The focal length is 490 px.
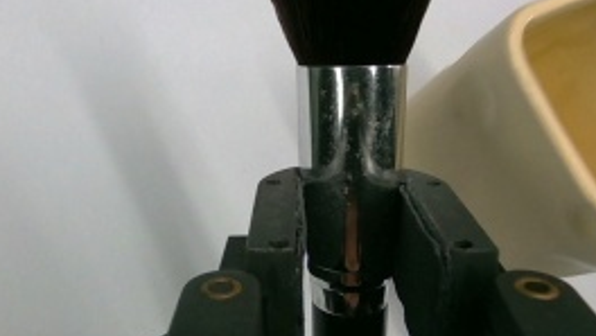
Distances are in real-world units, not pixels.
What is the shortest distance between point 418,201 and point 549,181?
2.75 inches

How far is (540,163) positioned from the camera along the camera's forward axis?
0.134 meters

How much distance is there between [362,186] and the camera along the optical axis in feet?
0.276

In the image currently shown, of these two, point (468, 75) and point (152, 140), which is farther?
point (152, 140)

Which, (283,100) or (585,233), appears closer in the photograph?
(585,233)

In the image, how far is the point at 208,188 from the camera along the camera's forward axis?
209 millimetres

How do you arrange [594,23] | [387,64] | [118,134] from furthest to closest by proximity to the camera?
[118,134]
[594,23]
[387,64]

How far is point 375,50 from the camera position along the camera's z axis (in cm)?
7.7

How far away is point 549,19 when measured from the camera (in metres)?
0.147

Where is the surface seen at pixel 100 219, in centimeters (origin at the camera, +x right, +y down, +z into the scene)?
(-7.7, 2.0, 19.3)

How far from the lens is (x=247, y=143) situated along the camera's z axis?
220 millimetres

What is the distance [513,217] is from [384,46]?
0.097 m

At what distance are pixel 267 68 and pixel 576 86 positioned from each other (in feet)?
0.437

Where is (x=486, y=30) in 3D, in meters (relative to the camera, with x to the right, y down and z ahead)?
(0.109, -0.079, 0.283)

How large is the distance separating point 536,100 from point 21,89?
0.620 ft

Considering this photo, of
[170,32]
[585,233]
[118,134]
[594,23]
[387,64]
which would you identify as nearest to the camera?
[387,64]

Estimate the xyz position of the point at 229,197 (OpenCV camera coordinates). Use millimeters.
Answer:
(-29, 13, 210)

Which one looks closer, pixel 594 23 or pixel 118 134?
pixel 594 23

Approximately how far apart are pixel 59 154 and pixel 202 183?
0.186ft

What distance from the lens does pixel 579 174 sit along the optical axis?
12.7 cm

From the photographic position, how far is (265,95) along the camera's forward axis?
22.9 centimetres

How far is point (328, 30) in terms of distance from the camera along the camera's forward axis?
74mm
